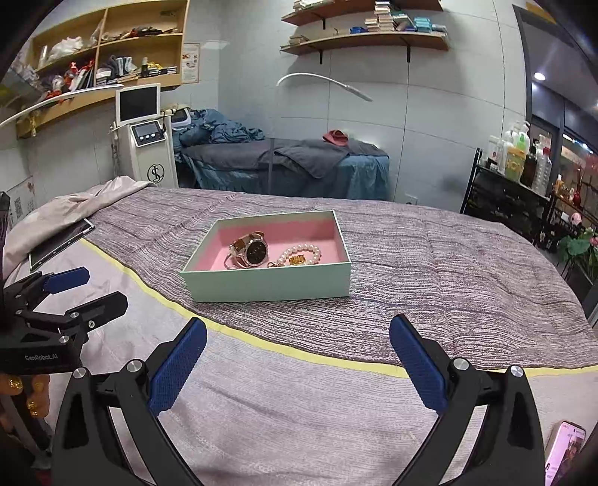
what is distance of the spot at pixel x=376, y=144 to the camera 132 centimeters
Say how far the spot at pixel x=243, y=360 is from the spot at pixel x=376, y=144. 149 centimeters
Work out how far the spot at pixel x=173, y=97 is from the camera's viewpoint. 190 centimeters
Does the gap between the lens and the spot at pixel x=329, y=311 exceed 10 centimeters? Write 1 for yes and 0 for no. 1
